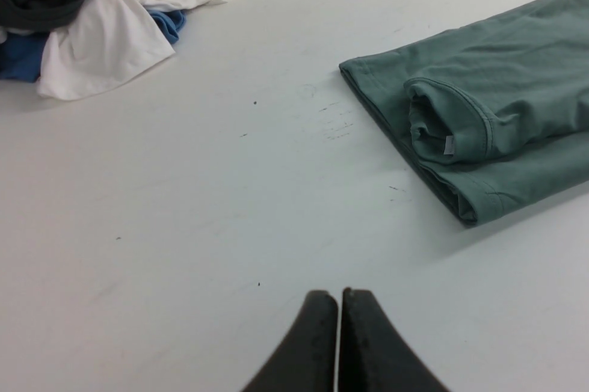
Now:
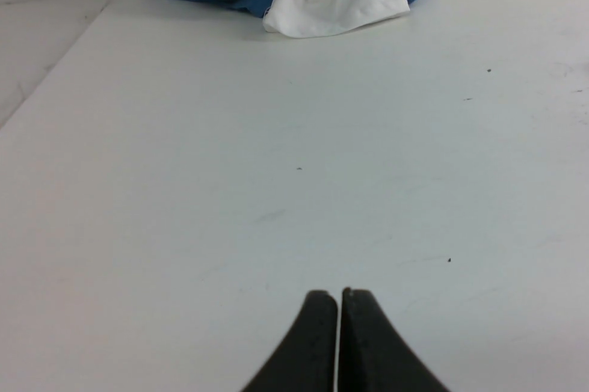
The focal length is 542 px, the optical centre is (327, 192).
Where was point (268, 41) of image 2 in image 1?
[48, 108]
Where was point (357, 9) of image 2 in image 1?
[127, 61]
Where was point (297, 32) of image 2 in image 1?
[74, 93]
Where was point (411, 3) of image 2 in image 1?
[174, 44]
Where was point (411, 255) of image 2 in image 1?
[230, 289]
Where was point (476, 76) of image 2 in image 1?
[245, 110]
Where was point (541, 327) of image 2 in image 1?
hidden
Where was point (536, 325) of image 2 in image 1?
hidden
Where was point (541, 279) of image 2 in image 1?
[322, 279]
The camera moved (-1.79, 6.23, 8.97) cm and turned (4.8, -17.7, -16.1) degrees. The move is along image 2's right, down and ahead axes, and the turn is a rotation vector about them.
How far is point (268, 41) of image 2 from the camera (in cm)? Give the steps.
In image 1: (48, 108)
Lens distortion: small
With the camera's turn undone = (48, 108) rotated by (-4.8, 17.7, 16.1) degrees = (260, 115)
Disparity in y = 115 − 41 = 74 px
Pixels from centre = 115 − 192 = -77 px
Depth = (focal length × move down − pixels from centre × move ahead) ÷ disparity = (542 × 6.23 − (-77) × 8.97) ÷ 74 = (3376.66 − (-690.69)) ÷ 74 = 4067.35 ÷ 74 = 55.0 cm
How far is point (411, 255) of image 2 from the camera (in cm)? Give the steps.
In image 1: (230, 289)
Lens distortion: small
With the camera's turn undone = (230, 289) rotated by (-4.8, 17.7, 16.1) degrees = (367, 327)
Disparity in y = 327 − 255 = 72 px
Pixels from centre = 327 − 192 = 135 px
Depth = (focal length × move down − pixels from centre × move ahead) ÷ disparity = (542 × 6.23 − 135 × 8.97) ÷ 72 = (3376.66 − 1210.95) ÷ 72 = 2165.71 ÷ 72 = 30.1 cm
